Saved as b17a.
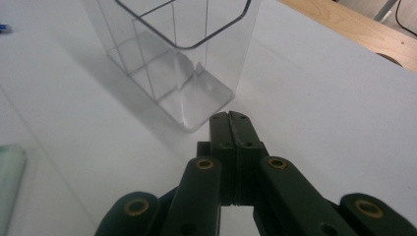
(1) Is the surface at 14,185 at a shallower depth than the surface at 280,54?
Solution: Yes
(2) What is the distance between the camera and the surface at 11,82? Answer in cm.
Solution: 19.0 centimetres
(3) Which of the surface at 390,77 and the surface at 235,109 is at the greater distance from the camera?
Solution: The surface at 390,77
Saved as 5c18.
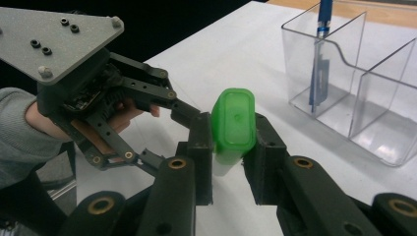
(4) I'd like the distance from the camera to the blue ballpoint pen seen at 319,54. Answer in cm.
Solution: 17.9 centimetres
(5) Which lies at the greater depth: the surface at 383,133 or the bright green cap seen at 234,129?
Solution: The surface at 383,133
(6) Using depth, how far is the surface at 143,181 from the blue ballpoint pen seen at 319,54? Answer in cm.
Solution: 22.8 centimetres
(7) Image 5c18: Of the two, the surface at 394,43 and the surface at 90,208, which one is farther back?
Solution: The surface at 394,43
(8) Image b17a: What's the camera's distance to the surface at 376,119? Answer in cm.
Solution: 18.8 centimetres
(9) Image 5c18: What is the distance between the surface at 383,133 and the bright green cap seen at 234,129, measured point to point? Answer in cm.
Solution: 15.3 centimetres
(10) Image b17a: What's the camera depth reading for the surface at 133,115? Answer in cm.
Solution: 17.8 centimetres
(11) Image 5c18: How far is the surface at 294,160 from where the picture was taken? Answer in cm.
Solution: 7.3 centimetres
